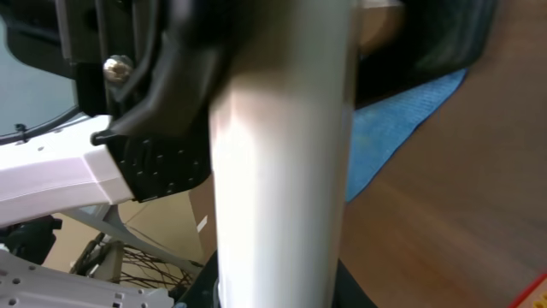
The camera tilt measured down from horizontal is 31°.
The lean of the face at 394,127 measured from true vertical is 90°.
